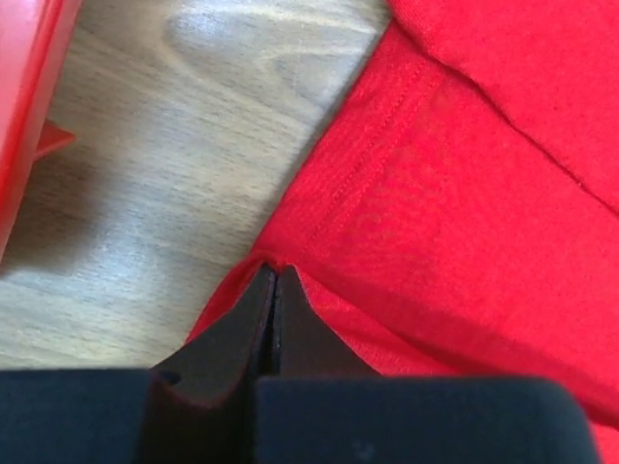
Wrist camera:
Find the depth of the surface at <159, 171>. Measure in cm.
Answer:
16.7 centimeters
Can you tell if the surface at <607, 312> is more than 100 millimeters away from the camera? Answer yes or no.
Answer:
Yes
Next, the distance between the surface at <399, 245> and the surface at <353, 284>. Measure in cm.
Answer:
2.0 centimeters
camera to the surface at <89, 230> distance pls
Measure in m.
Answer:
0.169 meters
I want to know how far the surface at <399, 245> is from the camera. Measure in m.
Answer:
0.179 meters
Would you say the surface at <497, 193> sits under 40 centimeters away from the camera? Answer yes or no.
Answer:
Yes
